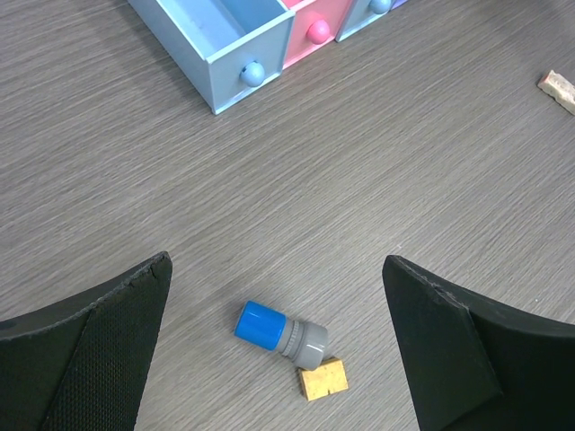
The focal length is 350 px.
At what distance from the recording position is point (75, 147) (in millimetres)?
273

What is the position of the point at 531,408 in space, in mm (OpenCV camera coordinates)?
(46, 36, 66)

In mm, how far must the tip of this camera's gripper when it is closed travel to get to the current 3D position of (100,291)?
70

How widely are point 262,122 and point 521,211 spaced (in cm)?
26.5

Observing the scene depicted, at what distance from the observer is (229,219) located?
0.934 feet

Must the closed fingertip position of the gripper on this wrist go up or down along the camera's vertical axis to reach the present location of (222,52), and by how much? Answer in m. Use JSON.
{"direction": "up", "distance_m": 0.127}

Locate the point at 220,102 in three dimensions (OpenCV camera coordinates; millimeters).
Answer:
(-56, -94, 290)

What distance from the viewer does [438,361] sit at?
0.327ft

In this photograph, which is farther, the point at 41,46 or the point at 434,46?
the point at 434,46

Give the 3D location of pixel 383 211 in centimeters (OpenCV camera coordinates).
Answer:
(8.4, -0.5, 31.3)

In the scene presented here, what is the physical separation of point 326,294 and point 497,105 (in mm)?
272

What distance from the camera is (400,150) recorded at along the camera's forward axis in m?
0.331

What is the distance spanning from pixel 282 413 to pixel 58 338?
0.741 ft

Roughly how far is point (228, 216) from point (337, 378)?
14.9cm

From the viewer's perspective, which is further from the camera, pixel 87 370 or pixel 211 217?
pixel 211 217

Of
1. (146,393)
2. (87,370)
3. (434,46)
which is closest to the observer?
(87,370)

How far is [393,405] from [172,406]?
169 millimetres

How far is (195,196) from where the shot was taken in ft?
0.930

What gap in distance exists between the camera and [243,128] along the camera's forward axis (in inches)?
11.98

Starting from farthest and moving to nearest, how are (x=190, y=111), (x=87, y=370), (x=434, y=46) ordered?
(x=434, y=46)
(x=190, y=111)
(x=87, y=370)

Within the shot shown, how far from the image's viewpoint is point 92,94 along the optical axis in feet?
0.933

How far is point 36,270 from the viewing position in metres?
0.249

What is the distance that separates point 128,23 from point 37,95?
98mm

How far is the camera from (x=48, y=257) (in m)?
0.252

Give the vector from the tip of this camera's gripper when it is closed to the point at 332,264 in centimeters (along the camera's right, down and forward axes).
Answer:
(4.0, 2.1, 14.4)

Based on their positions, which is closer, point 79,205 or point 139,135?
point 79,205

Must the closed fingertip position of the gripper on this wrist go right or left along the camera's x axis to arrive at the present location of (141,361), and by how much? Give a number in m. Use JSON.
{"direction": "left", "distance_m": 0.046}
